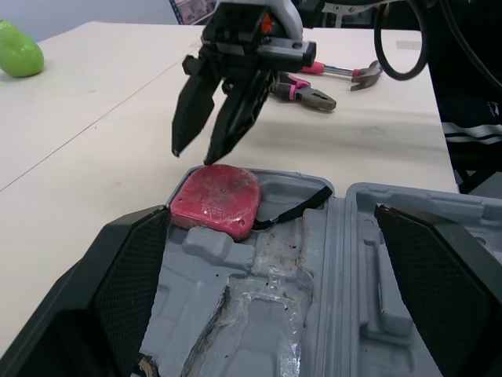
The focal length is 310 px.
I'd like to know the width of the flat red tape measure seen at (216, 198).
Just about 2.4 inches.

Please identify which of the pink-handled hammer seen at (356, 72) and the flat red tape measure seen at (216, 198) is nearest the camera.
The flat red tape measure, by the look of it.

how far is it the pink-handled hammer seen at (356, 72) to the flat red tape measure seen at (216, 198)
My estimate is 12.0 inches.

